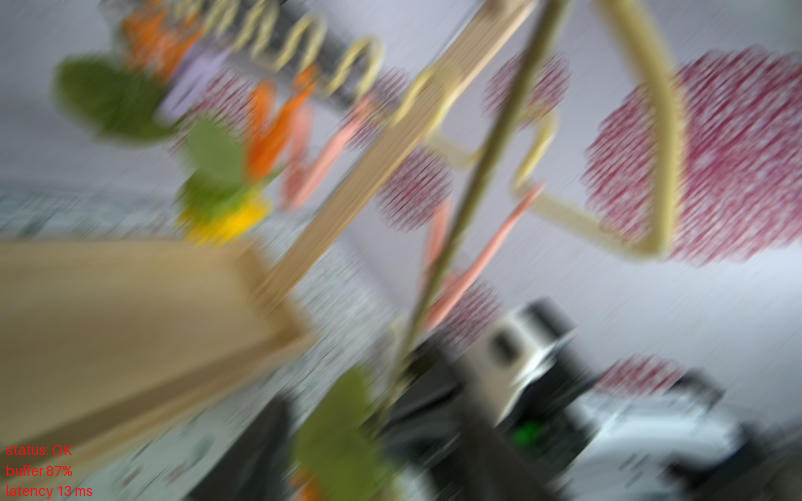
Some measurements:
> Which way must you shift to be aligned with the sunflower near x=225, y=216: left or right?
left
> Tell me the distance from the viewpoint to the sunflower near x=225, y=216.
~27.9 cm
